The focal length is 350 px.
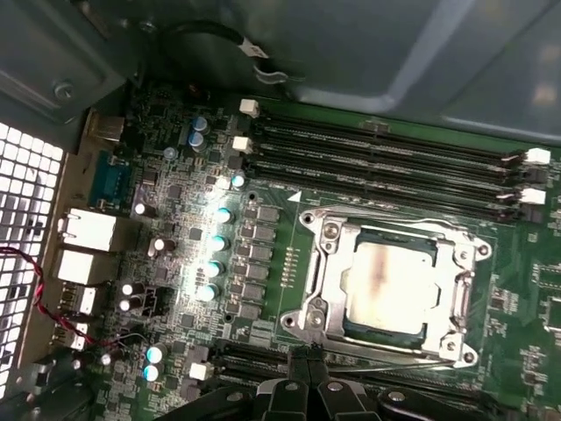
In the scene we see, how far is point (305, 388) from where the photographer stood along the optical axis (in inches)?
4.20

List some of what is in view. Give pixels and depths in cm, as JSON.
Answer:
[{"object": "socket", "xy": [329, 230], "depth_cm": 18.3}, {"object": "chip", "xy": [386, 288], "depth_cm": 17.6}, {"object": "silvery frame plate", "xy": [464, 299], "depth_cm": 17.6}]

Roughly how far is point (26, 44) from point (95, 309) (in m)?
0.124

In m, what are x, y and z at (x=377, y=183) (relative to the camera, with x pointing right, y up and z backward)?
(0.053, 0.017, -0.188)

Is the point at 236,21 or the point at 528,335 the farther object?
the point at 528,335

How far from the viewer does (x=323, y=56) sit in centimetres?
15.5

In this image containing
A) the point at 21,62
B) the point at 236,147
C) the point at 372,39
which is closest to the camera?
the point at 21,62

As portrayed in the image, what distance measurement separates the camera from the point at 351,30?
0.440 feet

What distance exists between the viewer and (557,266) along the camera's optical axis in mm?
181

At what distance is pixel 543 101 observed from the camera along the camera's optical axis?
151 mm

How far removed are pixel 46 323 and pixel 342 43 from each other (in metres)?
0.186

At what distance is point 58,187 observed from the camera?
15.9 centimetres

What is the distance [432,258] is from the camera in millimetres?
178

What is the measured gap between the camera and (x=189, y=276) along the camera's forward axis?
7.40 inches

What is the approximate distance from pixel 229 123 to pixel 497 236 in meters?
0.158

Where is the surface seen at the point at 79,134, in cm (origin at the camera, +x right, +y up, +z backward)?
(-9.6, 3.9, -16.5)

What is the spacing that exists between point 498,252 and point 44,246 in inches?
8.85
